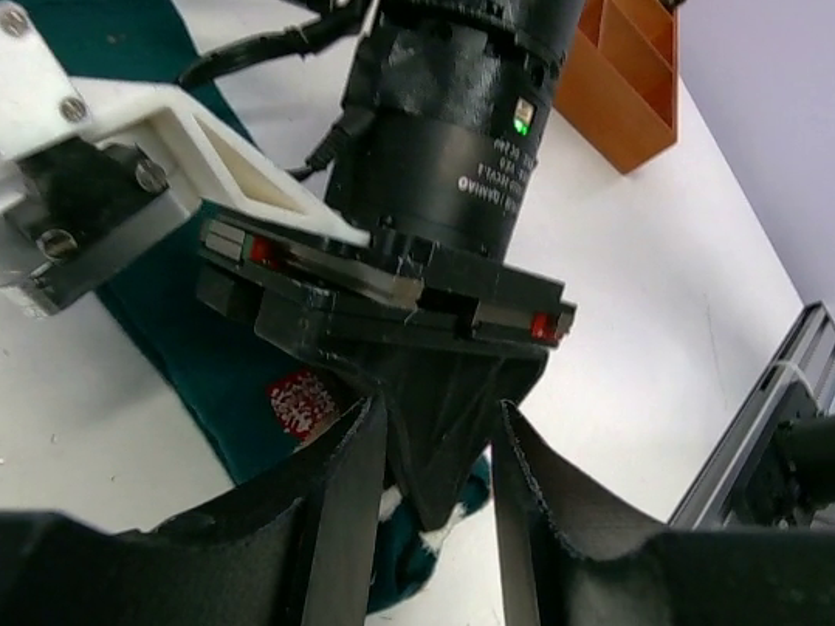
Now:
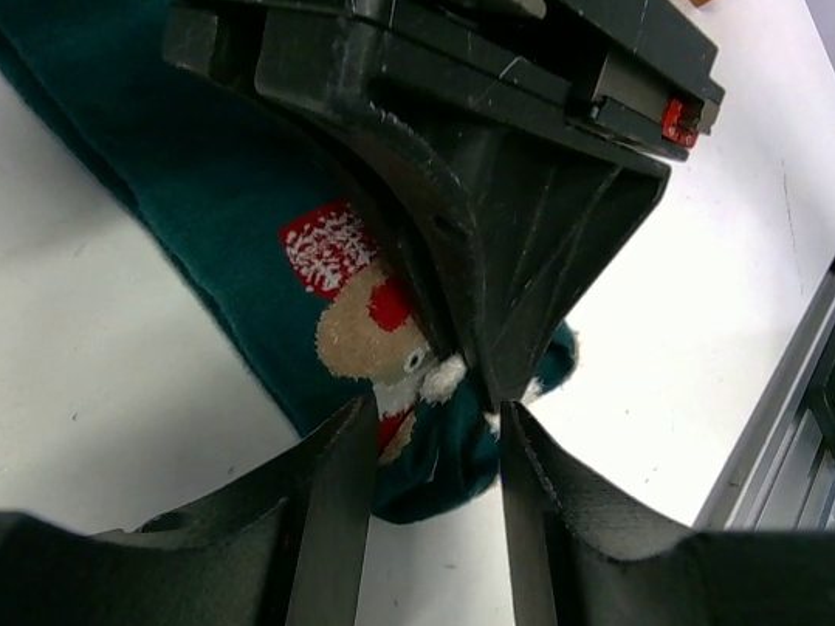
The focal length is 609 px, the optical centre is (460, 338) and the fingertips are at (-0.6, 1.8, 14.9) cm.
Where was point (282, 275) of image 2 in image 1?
[267, 419]
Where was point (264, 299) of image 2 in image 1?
[251, 438]
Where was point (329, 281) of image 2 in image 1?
[302, 424]
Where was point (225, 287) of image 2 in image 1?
[224, 429]
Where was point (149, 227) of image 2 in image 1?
[173, 385]
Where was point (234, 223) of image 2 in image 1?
[234, 383]
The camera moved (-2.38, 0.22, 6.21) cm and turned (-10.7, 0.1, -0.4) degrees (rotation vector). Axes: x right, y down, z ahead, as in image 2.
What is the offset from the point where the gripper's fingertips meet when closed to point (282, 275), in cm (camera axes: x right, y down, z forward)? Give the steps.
In image 1: (267, 419)
Lens distortion: small, but the point shifts too little to triangulate reliably
Depth ≈ 15.1 cm
Right of the camera = (x - centre x) · depth / focal length = (282 - 460) · 15.1 / 609 = -4.4 cm
Down from the camera = (y - centre y) · depth / focal length = (275 - 338) · 15.1 / 609 = -1.6 cm
Offset = (right, down, depth) - fingertips = (-4.4, -1.6, 15.1) - (-0.6, 1.8, 14.9) = (-3.8, -3.4, 0.2) cm
Is that point where the fingertips would close? no
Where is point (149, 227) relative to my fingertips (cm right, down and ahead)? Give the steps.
In image 1: (173, 385)
Lens distortion: small
Corrected for the turn = (173, 385) rotated by (10.7, -0.1, 0.4) degrees = (171, 269)
Shift in y = 269 - 227 = 42 px
Pixels from centre = 269 - 338 = -69 px
Depth = (focal length · move down - pixels from centre · move ahead) / shift = (609 · 0.22 - (-69) · 6.21) / 42 = (133.98 - (-428.49)) / 42 = 562.47 / 42 = 13.4 cm
Right of the camera = (x - centre x) · depth / focal length = (149 - 460) · 13.4 / 609 = -6.8 cm
Down from the camera = (y - centre y) · depth / focal length = (227 - 338) · 13.4 / 609 = -2.4 cm
Offset = (right, down, depth) - fingertips = (-6.8, -2.4, 13.4) - (-0.6, 1.8, 14.9) = (-6.2, -4.2, -1.5) cm
Is that point where the fingertips would close? no
